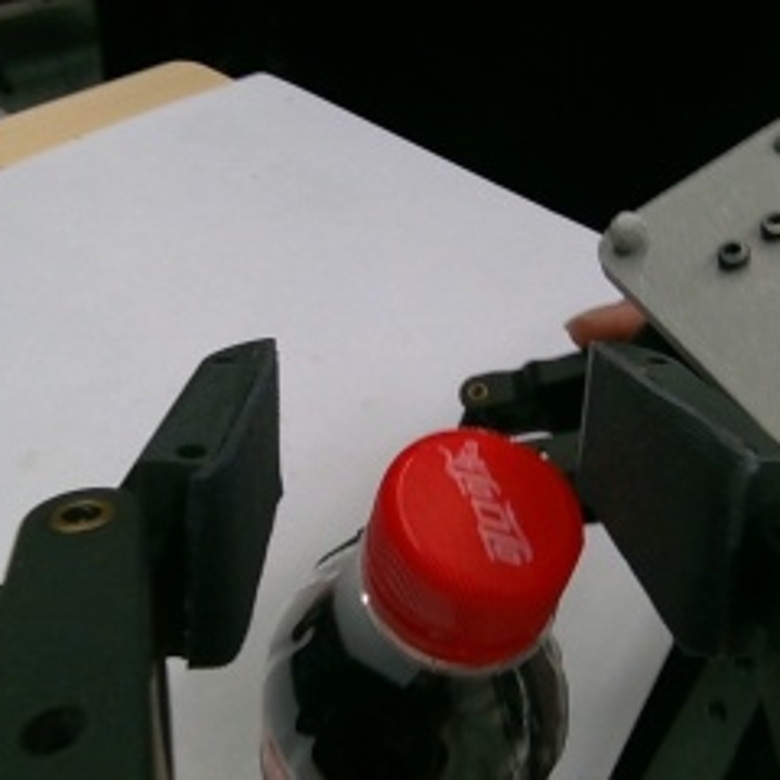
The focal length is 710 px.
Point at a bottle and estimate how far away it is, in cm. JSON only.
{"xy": [414, 677], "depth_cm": 11.2}
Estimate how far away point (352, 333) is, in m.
0.417
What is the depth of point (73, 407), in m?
0.354
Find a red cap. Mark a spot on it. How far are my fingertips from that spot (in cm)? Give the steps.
Where the fingertips would meet: at (444, 437), depth: about 11.4 cm
Red cap: at (476, 524), depth: about 10.2 cm
Ahead = object depth - fingertip depth = 10.2 - 11.4 = -1.2 cm
Right of the fingertips: about 0.4 cm
Down from the fingertips: about 1.2 cm
Distance = sqrt(ahead^2 + right^2 + down^2) = sqrt((-1.2)^2 + 0.4^2 + 1.2^2) = 1.7 cm
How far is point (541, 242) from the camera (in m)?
0.508
